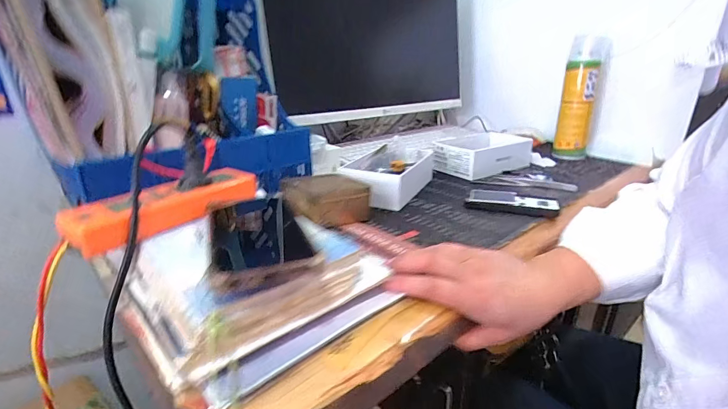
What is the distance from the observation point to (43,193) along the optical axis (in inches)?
23.25

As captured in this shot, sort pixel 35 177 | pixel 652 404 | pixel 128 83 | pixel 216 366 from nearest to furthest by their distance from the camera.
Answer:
1. pixel 216 366
2. pixel 652 404
3. pixel 128 83
4. pixel 35 177

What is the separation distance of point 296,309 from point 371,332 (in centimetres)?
6.5

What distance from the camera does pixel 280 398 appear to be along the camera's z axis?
0.248 metres

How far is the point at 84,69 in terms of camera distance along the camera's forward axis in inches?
15.69

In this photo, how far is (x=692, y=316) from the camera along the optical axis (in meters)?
0.267

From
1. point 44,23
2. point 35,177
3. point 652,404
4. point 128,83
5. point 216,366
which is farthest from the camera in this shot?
point 35,177

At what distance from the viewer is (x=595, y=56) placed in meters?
0.766

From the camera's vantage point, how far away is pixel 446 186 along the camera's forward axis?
64.0cm

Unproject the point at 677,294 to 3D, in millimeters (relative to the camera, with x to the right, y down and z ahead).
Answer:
(235, 67, 285)

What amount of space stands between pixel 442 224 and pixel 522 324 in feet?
0.595

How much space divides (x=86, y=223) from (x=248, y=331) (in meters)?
0.175

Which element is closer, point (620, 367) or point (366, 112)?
point (620, 367)

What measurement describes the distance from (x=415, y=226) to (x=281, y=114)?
31.7 centimetres

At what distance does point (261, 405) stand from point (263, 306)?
63mm

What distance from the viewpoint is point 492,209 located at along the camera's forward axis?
52.8cm

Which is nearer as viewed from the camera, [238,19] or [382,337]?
[382,337]

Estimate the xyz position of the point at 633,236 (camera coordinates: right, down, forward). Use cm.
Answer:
(27.7, 3.3, 39.2)

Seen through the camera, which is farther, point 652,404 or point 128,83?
point 128,83

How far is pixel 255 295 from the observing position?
26.5 cm

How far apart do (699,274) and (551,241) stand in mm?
202

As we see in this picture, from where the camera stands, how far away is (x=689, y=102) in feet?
2.425

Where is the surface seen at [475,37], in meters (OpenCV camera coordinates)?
(0.285, -0.424, 0.970)
